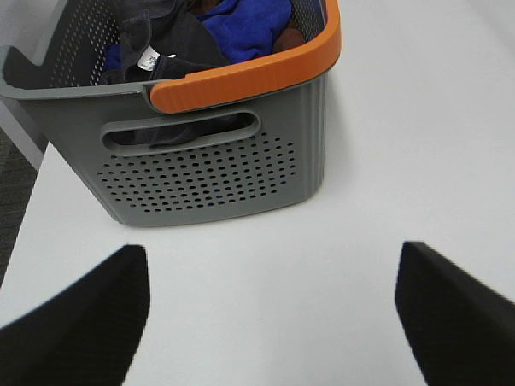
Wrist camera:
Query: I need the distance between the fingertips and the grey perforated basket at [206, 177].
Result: Approximately 26.1 centimeters.
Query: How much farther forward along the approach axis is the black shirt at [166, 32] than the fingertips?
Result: Approximately 42.9 centimeters.
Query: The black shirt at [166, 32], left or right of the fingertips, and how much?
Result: 11.9 centimeters to the left.
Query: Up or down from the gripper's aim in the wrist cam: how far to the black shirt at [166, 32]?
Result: 3.8 centimeters up.
